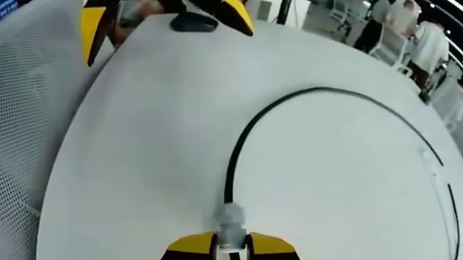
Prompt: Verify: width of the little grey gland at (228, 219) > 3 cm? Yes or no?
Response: No.

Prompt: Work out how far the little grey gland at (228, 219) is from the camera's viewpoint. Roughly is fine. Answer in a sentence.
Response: It's about 11 cm away.

